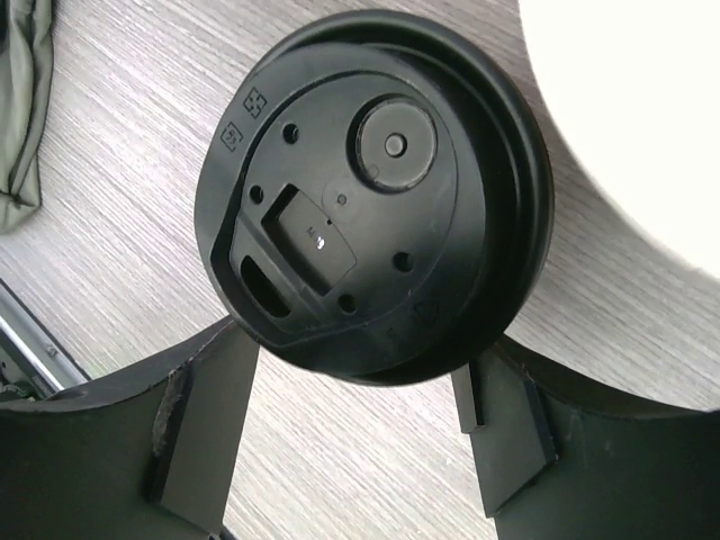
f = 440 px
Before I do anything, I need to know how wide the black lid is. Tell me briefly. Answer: 78 mm or so.
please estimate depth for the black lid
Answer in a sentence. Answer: That's 91 mm.
